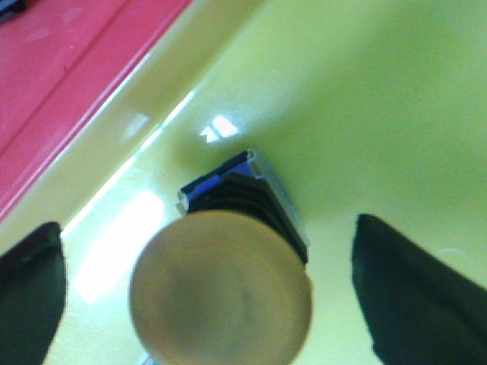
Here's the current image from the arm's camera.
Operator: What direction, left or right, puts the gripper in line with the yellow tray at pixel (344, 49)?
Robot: right
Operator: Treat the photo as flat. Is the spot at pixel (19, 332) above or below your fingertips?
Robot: below
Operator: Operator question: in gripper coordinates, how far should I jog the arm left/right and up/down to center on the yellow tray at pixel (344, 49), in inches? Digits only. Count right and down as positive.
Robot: [1.7, -1.6]
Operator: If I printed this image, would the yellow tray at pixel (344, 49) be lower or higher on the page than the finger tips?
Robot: higher
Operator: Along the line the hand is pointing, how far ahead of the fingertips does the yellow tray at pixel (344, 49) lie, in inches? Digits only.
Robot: 2.4
